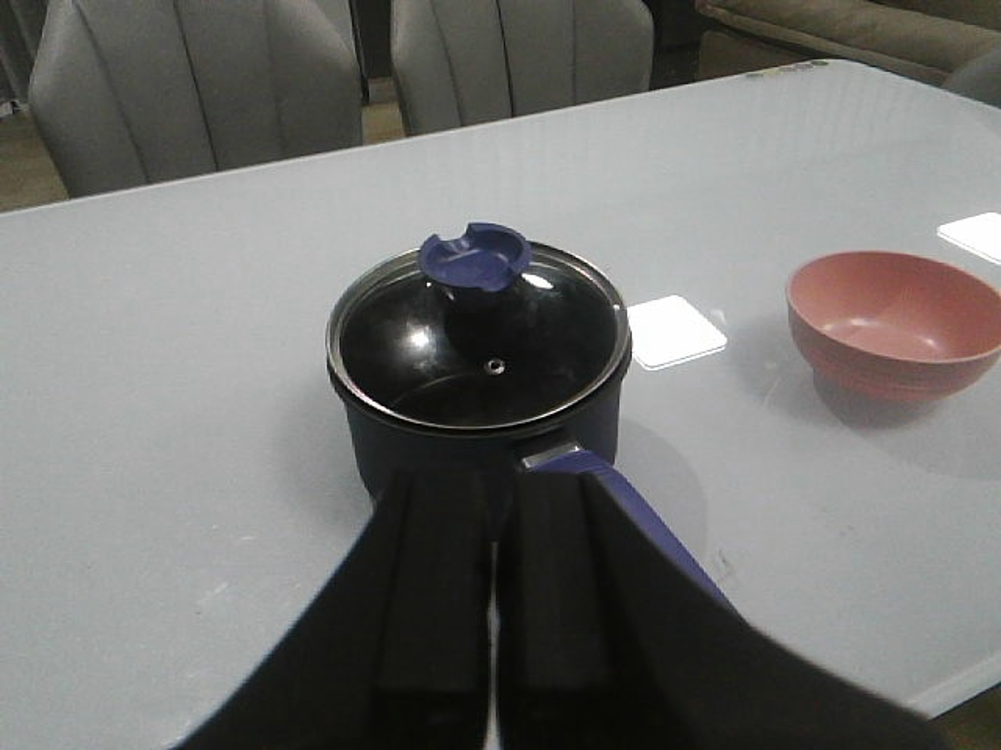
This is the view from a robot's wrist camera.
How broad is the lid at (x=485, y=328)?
about 17.0 cm

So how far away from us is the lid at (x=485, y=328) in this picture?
about 41.1 cm

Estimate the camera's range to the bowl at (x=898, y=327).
about 54.2 cm

